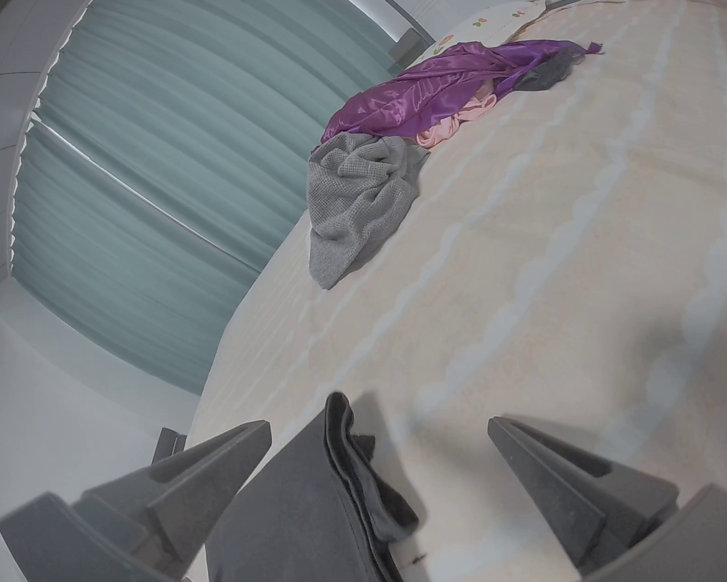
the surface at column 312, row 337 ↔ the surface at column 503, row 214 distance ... 23.0 centimetres
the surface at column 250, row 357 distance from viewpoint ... 47.3 centimetres
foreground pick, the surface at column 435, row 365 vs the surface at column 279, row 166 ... the surface at column 435, row 365
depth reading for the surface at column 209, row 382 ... 84.4 centimetres
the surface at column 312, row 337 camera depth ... 27.6 centimetres
